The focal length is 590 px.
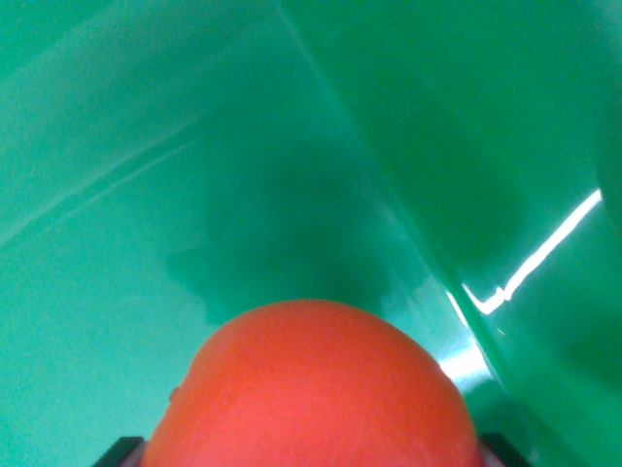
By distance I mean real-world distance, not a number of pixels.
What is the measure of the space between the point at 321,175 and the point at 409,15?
5.8 cm

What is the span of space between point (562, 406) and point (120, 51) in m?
0.19

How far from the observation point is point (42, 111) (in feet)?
0.63

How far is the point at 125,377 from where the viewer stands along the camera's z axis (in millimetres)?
206

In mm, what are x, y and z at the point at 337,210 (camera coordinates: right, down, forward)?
(8, -10, 200)

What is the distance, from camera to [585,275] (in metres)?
0.21

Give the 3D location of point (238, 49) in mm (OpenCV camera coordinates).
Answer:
(-24, -61, 191)

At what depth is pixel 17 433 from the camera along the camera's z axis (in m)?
0.21

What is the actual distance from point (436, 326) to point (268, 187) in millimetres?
76

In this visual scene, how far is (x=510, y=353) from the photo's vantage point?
0.21 m

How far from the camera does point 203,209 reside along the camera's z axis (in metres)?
0.20

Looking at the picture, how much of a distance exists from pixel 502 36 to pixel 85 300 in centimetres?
16.2

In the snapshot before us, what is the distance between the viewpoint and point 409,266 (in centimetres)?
20.5

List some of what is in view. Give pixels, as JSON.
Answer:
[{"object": "orange-red fruit", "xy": [316, 388]}]

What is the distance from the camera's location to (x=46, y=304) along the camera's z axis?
20.1 centimetres
